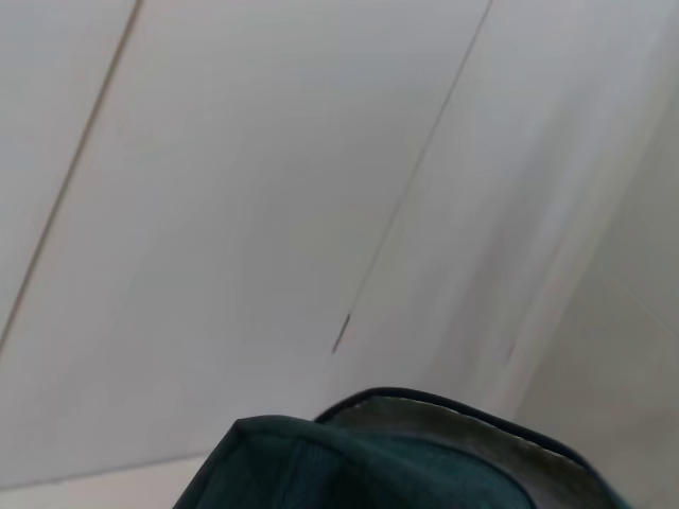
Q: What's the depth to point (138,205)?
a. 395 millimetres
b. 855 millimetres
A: a. 395 millimetres
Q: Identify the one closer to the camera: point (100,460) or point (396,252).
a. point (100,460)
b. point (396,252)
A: a. point (100,460)
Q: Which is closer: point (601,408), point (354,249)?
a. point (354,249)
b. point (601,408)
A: a. point (354,249)
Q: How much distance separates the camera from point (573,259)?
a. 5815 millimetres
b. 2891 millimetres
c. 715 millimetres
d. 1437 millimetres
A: d. 1437 millimetres
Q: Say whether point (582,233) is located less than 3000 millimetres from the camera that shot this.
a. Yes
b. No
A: a. Yes
